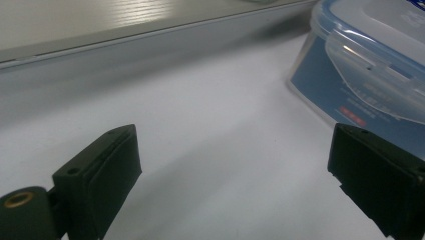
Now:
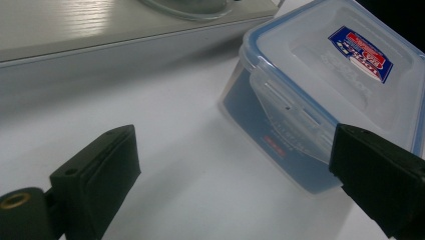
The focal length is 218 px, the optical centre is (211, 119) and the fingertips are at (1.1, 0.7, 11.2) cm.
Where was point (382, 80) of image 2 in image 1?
out of view
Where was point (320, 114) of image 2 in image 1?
[411, 67]
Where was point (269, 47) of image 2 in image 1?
[343, 13]
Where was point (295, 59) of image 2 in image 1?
[373, 21]
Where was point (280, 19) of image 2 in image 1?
out of view
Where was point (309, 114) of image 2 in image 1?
[396, 70]
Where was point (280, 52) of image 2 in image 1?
[356, 16]
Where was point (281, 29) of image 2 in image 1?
out of view
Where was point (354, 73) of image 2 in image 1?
out of view
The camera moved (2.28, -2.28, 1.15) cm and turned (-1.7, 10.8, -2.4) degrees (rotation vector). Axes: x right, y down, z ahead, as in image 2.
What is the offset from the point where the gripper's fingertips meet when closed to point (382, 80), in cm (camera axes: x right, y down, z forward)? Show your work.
Same point in image 1: out of view, so can't triangulate
Depth ~ 15.5 cm
Right of the camera = (x - centre x) * depth / focal length = (382 - 211) * 15.5 / 218 = 12.2 cm
Down from the camera = (y - centre y) * depth / focal length = (80 - 119) * 15.5 / 218 = -2.8 cm
Offset = (right, down, depth) - fingertips = (12.2, -2.8, 15.5) - (1.1, 0.7, 11.2) = (11.1, -3.5, 4.3) cm
Between the fingers? no
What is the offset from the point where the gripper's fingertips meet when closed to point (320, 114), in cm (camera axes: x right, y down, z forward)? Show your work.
Same point in image 1: (411, 67)
Lens distortion: small
Corrected for the turn = (411, 67) rotated by (1.7, -10.8, 2.4) degrees = (349, 74)
Shift in y = 74 - 114 = -40 px
Pixels from centre = 74 - 119 = -45 px
Depth = (focal length * move down - pixels from centre * move ahead) / shift = (218 * (-2.28) - (-45) * 1.15) / (-40) = (-497.04 - (-51.75)) / (-40) = -445.29 / (-40) = 11.1 cm
Right of the camera = (x - centre x) * depth / focal length = (320 - 211) * 11.1 / 218 = 5.5 cm
Down from the camera = (y - centre y) * depth / focal length = (114 - 119) * 11.1 / 218 = -0.3 cm
Offset = (right, down, depth) - fingertips = (5.5, -0.3, 11.1) - (1.1, 0.7, 11.2) = (4.4, -1.0, -0.1) cm
Between the fingers? maybe
